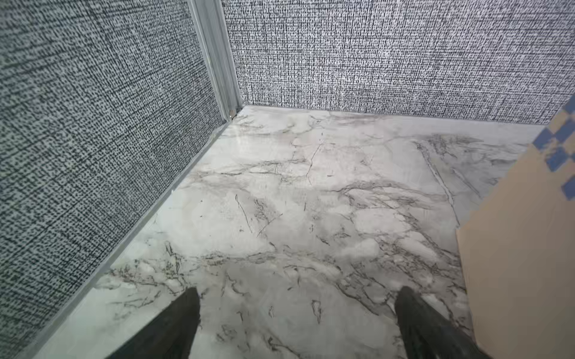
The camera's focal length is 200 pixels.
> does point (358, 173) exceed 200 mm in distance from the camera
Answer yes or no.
Yes
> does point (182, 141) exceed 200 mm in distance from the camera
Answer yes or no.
Yes
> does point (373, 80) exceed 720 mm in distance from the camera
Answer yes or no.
No
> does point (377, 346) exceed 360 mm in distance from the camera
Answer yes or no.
No
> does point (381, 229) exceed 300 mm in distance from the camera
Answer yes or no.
No
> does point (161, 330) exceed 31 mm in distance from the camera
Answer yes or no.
Yes
